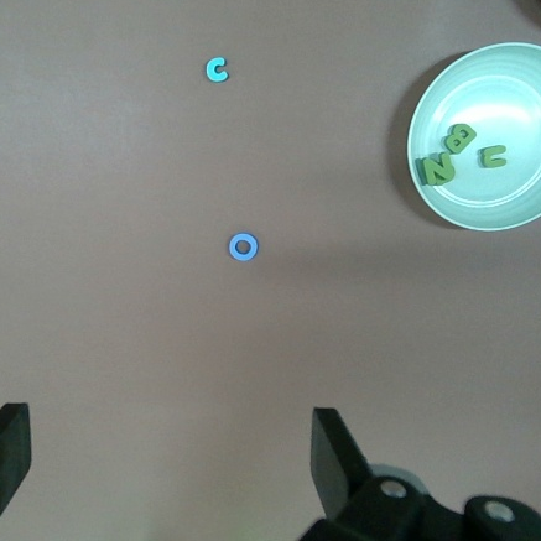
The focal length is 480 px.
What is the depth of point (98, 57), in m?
0.531
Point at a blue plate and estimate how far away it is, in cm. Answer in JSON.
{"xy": [502, 126], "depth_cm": 52.9}
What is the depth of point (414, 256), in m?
0.570
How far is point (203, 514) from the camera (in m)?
0.658
